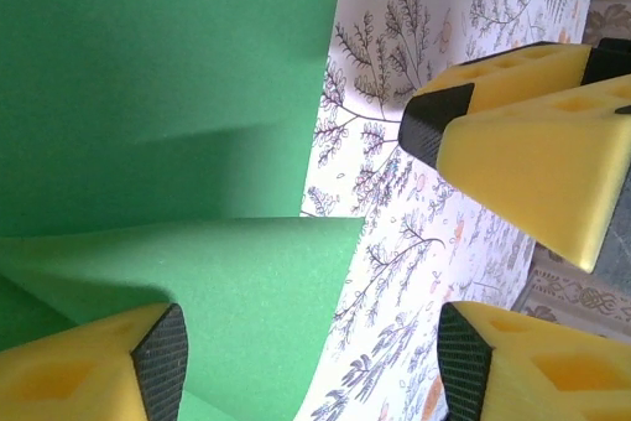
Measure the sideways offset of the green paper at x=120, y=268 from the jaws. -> left 3.5 centimeters
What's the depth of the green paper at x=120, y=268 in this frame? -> ~8.7 centimeters
